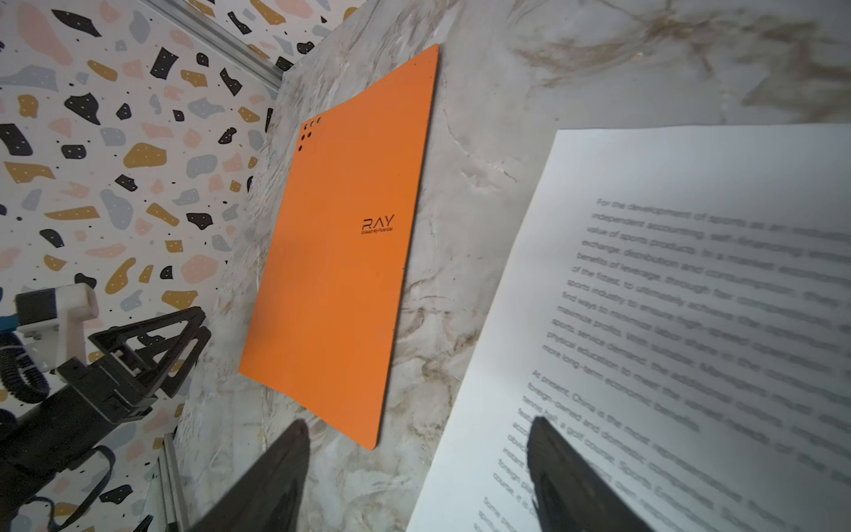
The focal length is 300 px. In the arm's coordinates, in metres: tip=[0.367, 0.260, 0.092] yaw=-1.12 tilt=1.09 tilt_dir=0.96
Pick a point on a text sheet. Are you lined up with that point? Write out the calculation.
Text sheet: pixel (690, 276)
Going straight down, the gripper lands at: (518, 422)
Gap right in the image ≈ 0.077 m
Gap up in the image ≈ 0.048 m
Image right, in the arm's axes = (cos(yaw), sin(yaw)) = (cos(-1.12), sin(-1.12)) = (0.436, -0.900)
Image up, in the arm's axes = (-sin(yaw), cos(yaw)) = (0.900, 0.436)
Move = gap right * image right + gap up * image up = 0.077 * (0.436, -0.900) + 0.048 * (0.900, 0.436) = (0.077, -0.048) m
New position = tip + move = (0.367, 0.260) + (0.077, -0.048) = (0.444, 0.212) m
Length of the move = sqrt(0.077^2 + (-0.048)^2) = 0.091 m
Lined up (within 0.02 m)? 0.091 >= 0.02, so no
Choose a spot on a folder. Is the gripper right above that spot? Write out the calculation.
Folder: pixel (340, 248)
Going straight down, the gripper lands at: (518, 422)
Gap right in the image ≈ -0.158 m
Gap up in the image ≈ 0.137 m
Image right, in the arm's axes = (cos(yaw), sin(yaw)) = (cos(-1.12), sin(-1.12)) = (0.436, -0.900)
Image up, in the arm's axes = (-sin(yaw), cos(yaw)) = (0.900, 0.436)
Move = gap right * image right + gap up * image up = -0.158 * (0.436, -0.900) + 0.137 * (0.900, 0.436) = (0.054, 0.202) m
New position = tip + move = (0.367, 0.260) + (0.054, 0.202) = (0.421, 0.462) m
Length of the move = sqrt(0.054^2 + 0.202^2) = 0.209 m
Lined up (within 0.02 m)? 0.209 >= 0.02, so no
